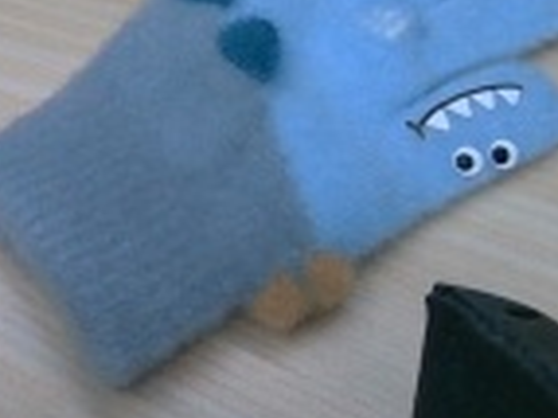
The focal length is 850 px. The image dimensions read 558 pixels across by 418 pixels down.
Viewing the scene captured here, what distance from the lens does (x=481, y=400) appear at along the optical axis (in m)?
0.083

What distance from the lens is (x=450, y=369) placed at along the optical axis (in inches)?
3.43

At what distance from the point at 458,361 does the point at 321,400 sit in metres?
0.064

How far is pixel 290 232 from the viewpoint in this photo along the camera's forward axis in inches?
5.90

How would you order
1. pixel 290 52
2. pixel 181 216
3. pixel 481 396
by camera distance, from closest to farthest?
pixel 481 396 → pixel 181 216 → pixel 290 52

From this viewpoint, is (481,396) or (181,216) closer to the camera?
(481,396)

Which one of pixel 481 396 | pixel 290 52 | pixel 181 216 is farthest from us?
pixel 290 52

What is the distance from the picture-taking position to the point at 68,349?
0.486 feet

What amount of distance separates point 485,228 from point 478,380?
88 mm

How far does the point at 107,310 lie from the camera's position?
0.137m

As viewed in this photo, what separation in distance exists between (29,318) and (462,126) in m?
0.089

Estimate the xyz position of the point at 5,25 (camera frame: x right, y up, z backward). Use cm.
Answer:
(-6.2, 4.3, -19.0)

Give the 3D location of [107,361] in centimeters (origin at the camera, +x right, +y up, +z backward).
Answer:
(-2.8, -2.5, -13.6)

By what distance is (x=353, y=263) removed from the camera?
6.10 inches

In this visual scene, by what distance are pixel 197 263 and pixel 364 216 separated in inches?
1.27

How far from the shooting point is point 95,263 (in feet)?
0.460

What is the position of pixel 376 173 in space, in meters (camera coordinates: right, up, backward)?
(0.017, 0.006, -0.161)

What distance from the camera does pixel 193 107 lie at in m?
0.158

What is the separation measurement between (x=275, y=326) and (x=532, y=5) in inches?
3.53

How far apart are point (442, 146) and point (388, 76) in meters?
0.017

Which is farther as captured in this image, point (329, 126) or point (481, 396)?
point (329, 126)

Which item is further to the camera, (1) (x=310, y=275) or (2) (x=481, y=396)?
(1) (x=310, y=275)

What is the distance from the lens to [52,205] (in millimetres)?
145
